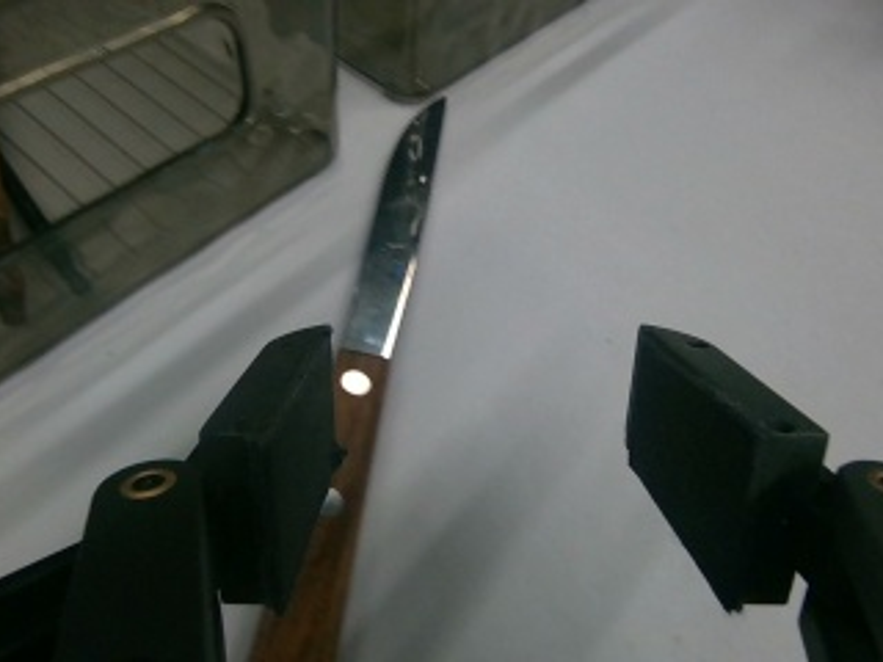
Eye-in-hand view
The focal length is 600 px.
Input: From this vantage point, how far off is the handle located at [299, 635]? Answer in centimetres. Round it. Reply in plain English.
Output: Approximately 11cm.
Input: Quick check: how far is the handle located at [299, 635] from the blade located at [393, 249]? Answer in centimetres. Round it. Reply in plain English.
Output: Straight line: 10cm.
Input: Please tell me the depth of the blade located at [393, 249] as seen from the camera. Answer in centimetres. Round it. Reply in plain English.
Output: Approximately 17cm.
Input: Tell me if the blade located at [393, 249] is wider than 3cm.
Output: no
